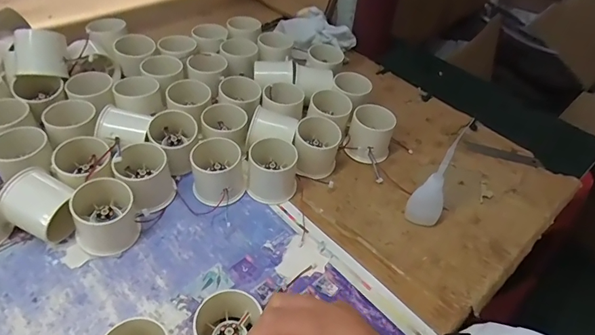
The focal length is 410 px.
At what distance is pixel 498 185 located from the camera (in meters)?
0.491

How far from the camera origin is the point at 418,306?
0.374 metres

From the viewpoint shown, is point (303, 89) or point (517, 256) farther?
point (303, 89)

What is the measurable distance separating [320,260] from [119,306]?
0.183 m

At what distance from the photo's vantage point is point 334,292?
0.375 meters

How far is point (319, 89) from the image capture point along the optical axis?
1.708ft

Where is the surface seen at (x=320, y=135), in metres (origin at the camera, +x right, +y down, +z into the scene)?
(0.027, -0.038, 0.485)

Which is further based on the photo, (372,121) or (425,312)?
(372,121)

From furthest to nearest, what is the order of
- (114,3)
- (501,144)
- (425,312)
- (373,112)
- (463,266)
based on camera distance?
1. (114,3)
2. (501,144)
3. (373,112)
4. (463,266)
5. (425,312)

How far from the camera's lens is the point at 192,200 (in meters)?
0.437

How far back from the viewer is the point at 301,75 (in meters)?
0.522

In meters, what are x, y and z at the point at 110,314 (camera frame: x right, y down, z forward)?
(-0.158, 0.124, 0.347)

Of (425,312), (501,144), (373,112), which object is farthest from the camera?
(501,144)

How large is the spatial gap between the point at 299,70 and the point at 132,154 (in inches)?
8.97

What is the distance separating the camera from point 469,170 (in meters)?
0.506

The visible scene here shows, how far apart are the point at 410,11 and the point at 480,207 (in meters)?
0.868

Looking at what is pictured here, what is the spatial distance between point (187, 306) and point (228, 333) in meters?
0.062

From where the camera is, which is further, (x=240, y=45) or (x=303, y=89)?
(x=240, y=45)

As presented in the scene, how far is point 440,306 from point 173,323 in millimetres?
235

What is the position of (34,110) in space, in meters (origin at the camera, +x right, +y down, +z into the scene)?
(-0.285, -0.062, 0.448)

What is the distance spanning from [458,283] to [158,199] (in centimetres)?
30.7

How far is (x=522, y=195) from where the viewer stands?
484 millimetres

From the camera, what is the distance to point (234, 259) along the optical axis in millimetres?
392
